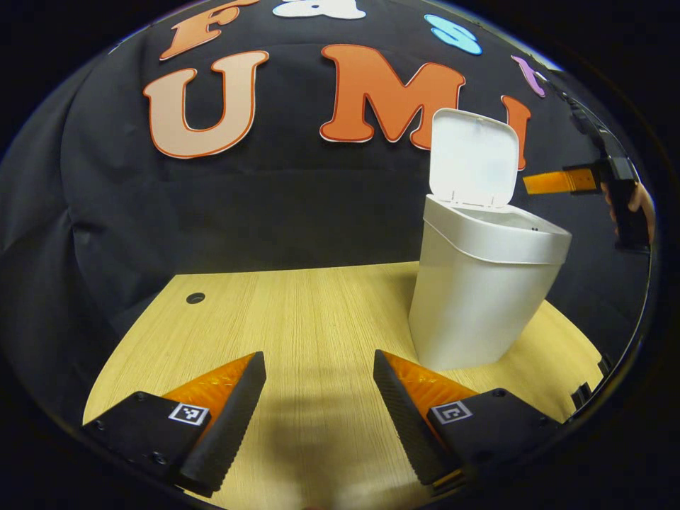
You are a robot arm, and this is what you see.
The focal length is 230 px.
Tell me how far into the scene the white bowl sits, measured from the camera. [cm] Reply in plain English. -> I don't see any white bowl in this image.
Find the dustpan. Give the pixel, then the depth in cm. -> This photo doesn't show any dustpan.
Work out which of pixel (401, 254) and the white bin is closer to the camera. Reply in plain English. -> The white bin is the nearer one.
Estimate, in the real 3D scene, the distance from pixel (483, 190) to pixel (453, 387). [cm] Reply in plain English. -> Close to 39.6cm.
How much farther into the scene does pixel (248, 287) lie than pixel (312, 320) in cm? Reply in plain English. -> I'd say 8.8cm.
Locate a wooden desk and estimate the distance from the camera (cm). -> (302, 312), 45.0cm
